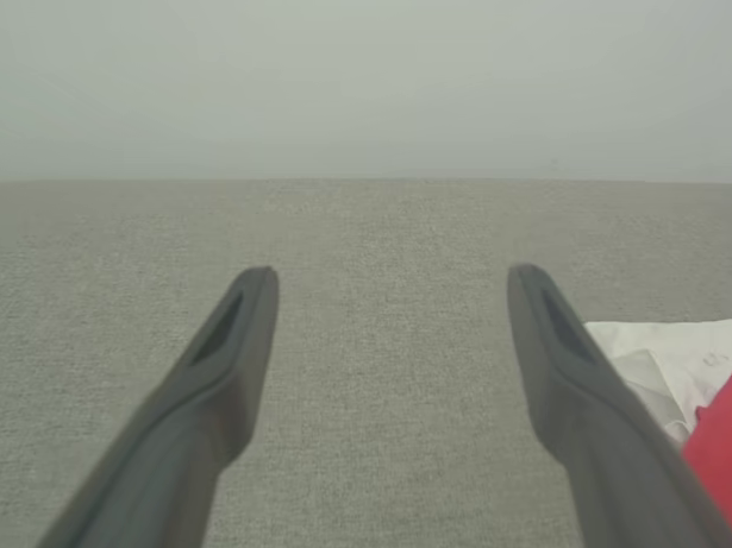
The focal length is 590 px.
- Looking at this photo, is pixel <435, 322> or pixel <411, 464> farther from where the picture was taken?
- pixel <435, 322>
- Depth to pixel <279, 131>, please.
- 0.617 m
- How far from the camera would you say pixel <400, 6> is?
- 0.551 m
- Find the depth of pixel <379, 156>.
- 0.640 m
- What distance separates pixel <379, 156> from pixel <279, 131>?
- 0.110 m
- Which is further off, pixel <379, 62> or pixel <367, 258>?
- pixel <379, 62>
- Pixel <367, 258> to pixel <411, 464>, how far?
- 0.149 m
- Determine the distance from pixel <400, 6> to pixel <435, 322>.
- 0.372 m
